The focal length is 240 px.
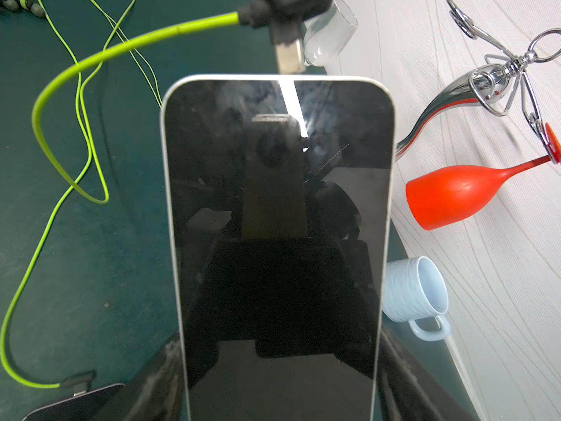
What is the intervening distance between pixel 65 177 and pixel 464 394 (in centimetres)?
77.1

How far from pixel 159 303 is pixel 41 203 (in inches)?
5.72

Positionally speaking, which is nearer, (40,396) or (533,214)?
(40,396)

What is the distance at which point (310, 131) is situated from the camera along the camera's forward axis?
0.09 metres

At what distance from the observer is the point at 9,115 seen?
237 millimetres

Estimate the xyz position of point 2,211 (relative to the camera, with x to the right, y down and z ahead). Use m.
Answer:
(-0.248, 0.000, 0.211)

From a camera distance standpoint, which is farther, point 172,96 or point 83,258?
point 83,258

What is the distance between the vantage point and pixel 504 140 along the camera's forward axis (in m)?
0.47

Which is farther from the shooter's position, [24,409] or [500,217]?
[500,217]

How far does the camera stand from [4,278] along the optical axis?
0.648 feet

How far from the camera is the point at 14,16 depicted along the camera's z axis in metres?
0.27

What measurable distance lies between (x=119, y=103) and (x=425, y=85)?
0.60 meters

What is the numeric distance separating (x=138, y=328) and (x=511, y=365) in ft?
2.09

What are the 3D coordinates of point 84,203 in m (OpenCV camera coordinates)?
(-0.206, -0.007, 0.250)

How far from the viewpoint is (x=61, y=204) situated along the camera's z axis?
23.8 cm

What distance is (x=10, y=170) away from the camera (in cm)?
22.3

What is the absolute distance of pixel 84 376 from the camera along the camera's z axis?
204mm

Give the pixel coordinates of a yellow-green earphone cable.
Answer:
[34,118]
